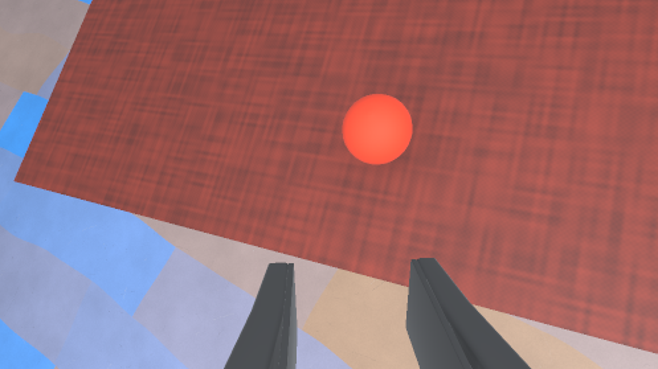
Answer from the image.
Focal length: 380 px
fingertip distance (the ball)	0.130 m
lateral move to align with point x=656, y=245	right by 0.164 m
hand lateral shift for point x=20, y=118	left by 0.304 m
